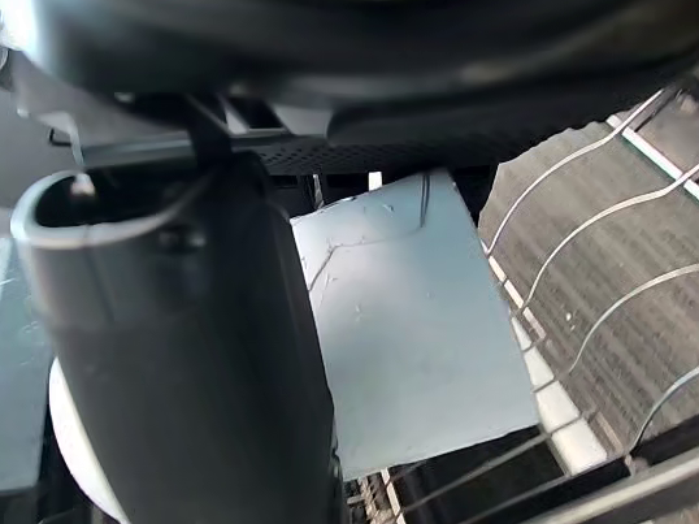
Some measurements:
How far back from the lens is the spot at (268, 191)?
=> I'd estimate 6.2 centimeters.
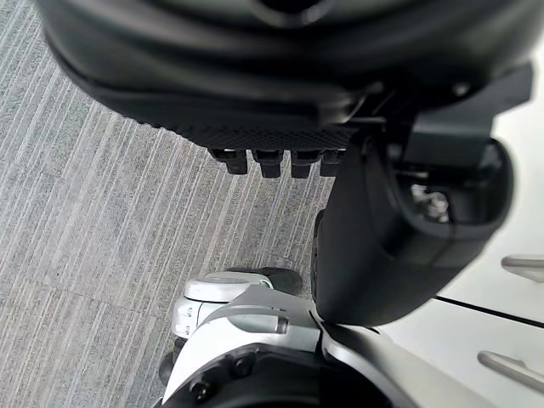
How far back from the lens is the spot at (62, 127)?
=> I'd estimate 58.4 centimeters.
